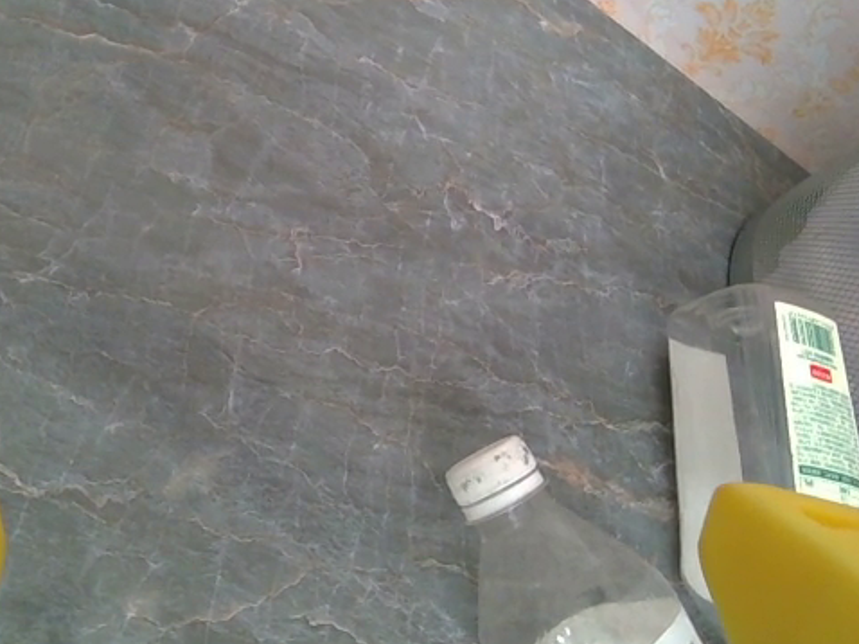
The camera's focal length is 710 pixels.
Relative to the gripper, the white-capped bottle at (x=575, y=612) is on the right.
The Euclidean distance from the gripper fingertips to the white label at (x=820, y=407) is 27.2 centimetres.
Measured along the approach axis, the fingertips are short of the white-capped bottle at (x=575, y=612) by 8.0 centimetres.
